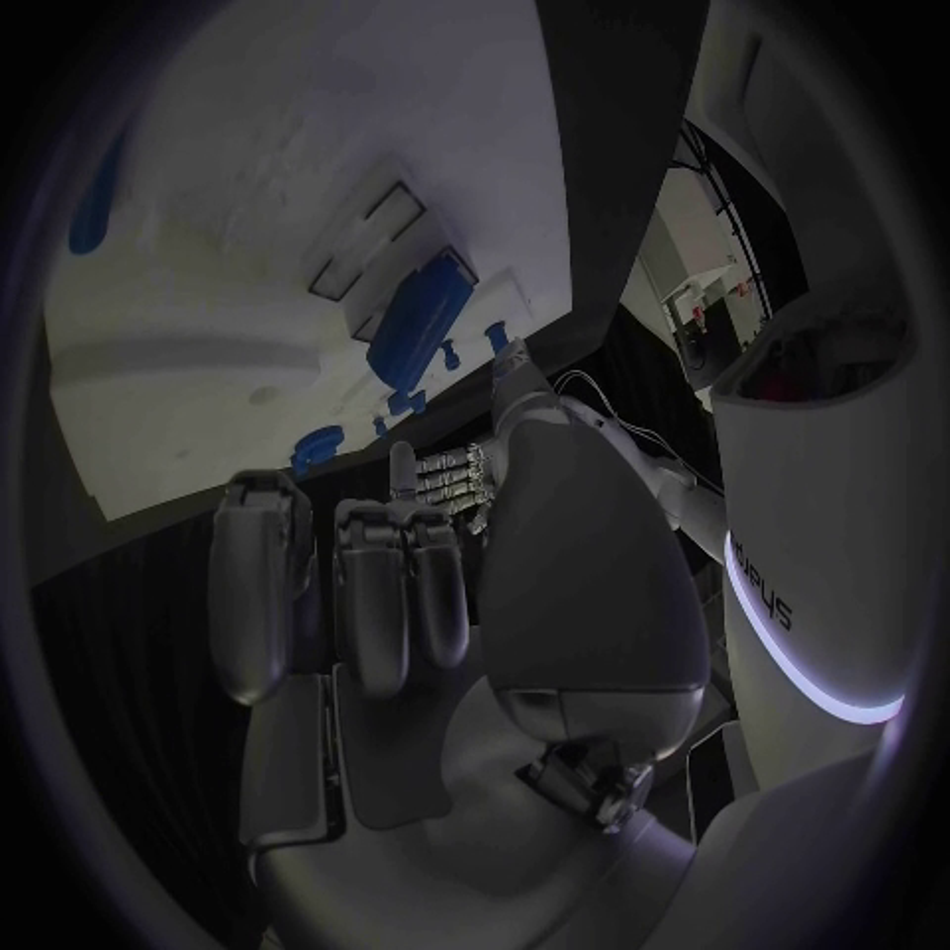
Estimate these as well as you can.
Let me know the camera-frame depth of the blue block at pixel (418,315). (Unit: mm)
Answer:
~115 millimeters.
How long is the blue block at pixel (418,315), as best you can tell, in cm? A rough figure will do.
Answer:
~6 centimeters.
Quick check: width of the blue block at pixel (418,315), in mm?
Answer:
~31 millimeters.
